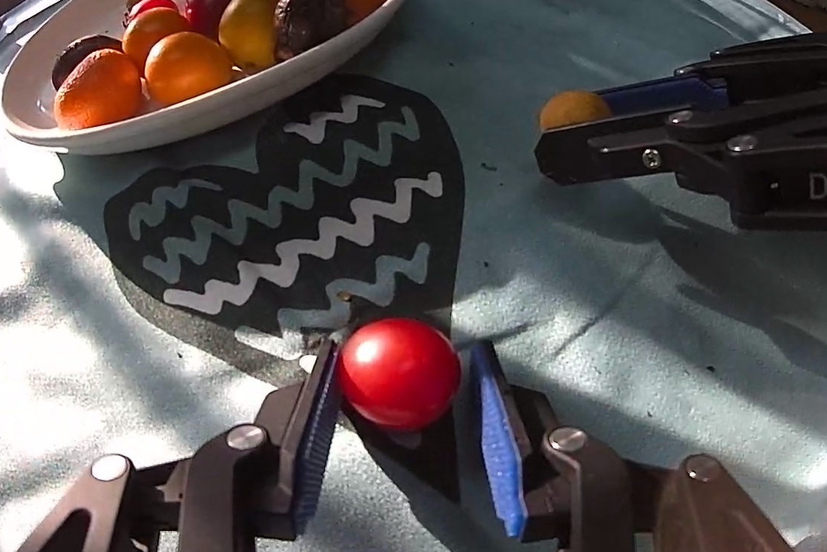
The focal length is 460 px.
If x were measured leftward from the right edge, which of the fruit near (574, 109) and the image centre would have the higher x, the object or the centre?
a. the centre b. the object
a
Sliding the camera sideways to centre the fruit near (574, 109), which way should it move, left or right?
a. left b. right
b
